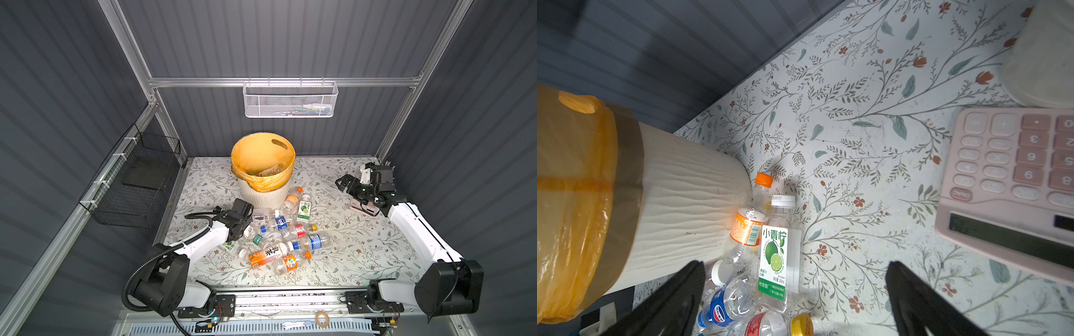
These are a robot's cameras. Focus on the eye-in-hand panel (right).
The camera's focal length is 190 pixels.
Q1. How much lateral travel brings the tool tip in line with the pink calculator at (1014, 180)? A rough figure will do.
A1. Right by 21 centimeters.

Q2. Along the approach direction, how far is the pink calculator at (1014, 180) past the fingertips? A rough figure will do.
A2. ~9 centimeters.

